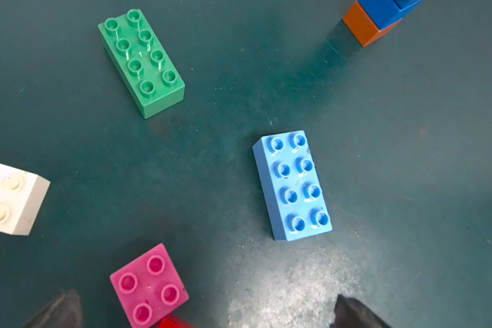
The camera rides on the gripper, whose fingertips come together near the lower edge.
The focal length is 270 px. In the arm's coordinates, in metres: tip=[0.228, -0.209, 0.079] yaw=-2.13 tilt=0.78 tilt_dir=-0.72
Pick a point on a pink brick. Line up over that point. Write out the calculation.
Pink brick: at (148, 286)
Spot straight below the gripper: (190, 289)
Offset right in the picture: about -0.024 m
Offset up in the picture: about 0.004 m
Picture right, in the arm's axes = (cos(yaw), sin(yaw)) = (cos(-2.13), sin(-2.13)) = (-0.531, -0.848)
Picture up, in the arm's axes = (-sin(yaw), cos(yaw)) = (0.848, -0.531)
Move = offset right * picture right + offset up * picture up = -0.024 * (-0.531, -0.848) + 0.004 * (0.848, -0.531) = (0.016, 0.018) m
Goal = tip + move = (0.228, -0.209) + (0.016, 0.018) = (0.244, -0.191) m
Length of the move = sqrt(0.016^2 + 0.018^2) = 0.024 m
Already lined up (within 0.02 m)? 0.024 >= 0.02, so no
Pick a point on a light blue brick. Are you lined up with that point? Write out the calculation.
Light blue brick: at (292, 188)
Spot straight below the gripper: (190, 289)
Offset right in the picture: about 0.059 m
Offset up in the picture: about 0.055 m
Picture right, in the arm's axes = (cos(yaw), sin(yaw)) = (cos(-2.13), sin(-2.13)) = (-0.531, -0.848)
Picture up, in the arm's axes = (-sin(yaw), cos(yaw)) = (0.848, -0.531)
Move = offset right * picture right + offset up * picture up = 0.059 * (-0.531, -0.848) + 0.055 * (0.848, -0.531) = (0.015, -0.079) m
Goal = tip + move = (0.228, -0.209) + (0.015, -0.079) = (0.243, -0.288) m
Length of the move = sqrt(0.015^2 + (-0.079)^2) = 0.080 m
Lined up (within 0.02 m)? 0.080 >= 0.02, so no
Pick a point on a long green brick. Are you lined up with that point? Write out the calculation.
Long green brick: at (148, 72)
Spot straight below the gripper: (190, 289)
Offset right in the picture: about -0.031 m
Offset up in the picture: about 0.125 m
Picture right, in the arm's axes = (cos(yaw), sin(yaw)) = (cos(-2.13), sin(-2.13)) = (-0.531, -0.848)
Picture up, in the arm's axes = (-sin(yaw), cos(yaw)) = (0.848, -0.531)
Move = offset right * picture right + offset up * picture up = -0.031 * (-0.531, -0.848) + 0.125 * (0.848, -0.531) = (0.122, -0.040) m
Goal = tip + move = (0.228, -0.209) + (0.122, -0.040) = (0.350, -0.249) m
Length of the move = sqrt(0.122^2 + (-0.040)^2) = 0.128 m
Lined up (within 0.02 m)? 0.128 >= 0.02, so no
